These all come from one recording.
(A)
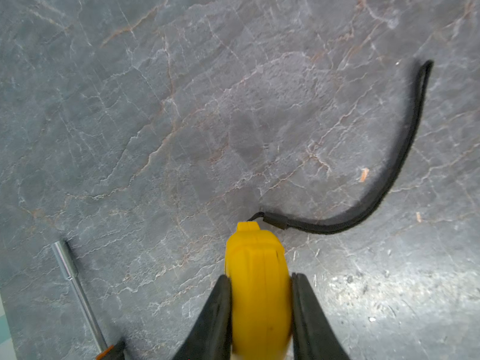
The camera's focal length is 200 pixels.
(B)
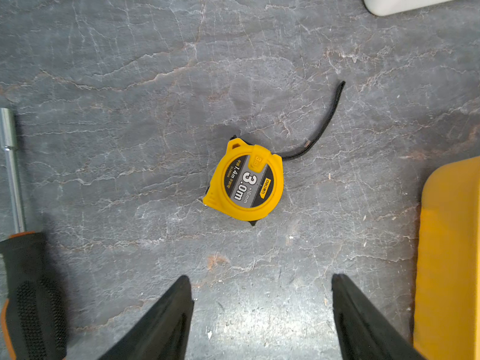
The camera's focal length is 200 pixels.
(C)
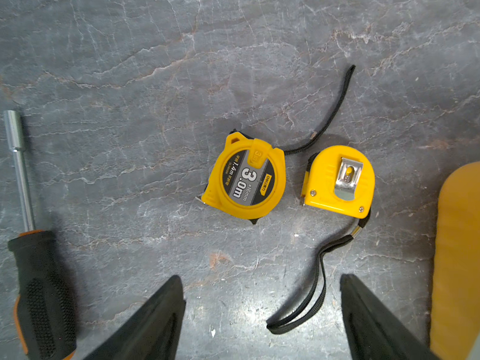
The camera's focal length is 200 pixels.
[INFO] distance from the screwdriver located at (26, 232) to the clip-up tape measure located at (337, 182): 25.0 centimetres
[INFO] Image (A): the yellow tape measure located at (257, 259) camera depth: 8.2 centimetres
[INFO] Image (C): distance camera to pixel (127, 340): 6.5 centimetres
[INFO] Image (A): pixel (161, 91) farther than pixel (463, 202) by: 5.8 centimetres
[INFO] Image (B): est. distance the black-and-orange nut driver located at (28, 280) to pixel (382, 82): 35.8 centimetres
